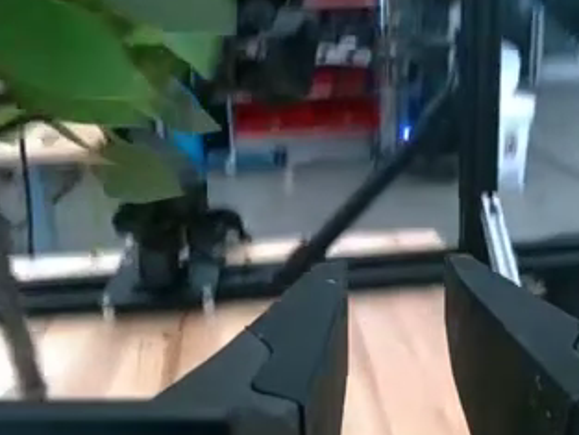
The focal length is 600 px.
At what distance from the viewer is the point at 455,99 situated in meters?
0.629

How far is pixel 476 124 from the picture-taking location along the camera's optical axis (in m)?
0.628

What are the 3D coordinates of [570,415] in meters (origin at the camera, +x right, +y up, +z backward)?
(0.028, -0.020, -0.058)

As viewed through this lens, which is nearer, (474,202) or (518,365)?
(518,365)

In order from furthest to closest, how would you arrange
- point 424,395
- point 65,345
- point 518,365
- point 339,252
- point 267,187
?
point 267,187, point 339,252, point 65,345, point 424,395, point 518,365

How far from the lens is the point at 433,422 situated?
46.8 centimetres

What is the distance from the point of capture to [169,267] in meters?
0.686

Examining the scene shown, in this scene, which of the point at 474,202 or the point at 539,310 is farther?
the point at 474,202

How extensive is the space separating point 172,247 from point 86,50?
0.564 m

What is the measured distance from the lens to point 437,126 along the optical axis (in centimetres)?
64.0

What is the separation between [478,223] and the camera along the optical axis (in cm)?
66.1

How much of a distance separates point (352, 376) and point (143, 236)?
282 millimetres

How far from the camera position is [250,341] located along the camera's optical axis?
74mm

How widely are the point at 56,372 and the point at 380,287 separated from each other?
1.121 ft

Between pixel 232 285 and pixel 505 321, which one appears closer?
pixel 505 321

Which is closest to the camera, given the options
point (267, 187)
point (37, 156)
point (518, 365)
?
point (518, 365)

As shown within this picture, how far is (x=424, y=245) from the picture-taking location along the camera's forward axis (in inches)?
31.23

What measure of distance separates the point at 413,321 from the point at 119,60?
535mm

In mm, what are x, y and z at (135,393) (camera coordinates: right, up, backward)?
(-131, -151, -542)

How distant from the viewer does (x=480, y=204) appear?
25.74 inches

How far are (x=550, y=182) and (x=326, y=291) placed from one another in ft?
13.586

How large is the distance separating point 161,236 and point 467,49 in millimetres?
386

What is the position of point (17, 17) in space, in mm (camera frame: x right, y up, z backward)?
(-56, 41, -126)
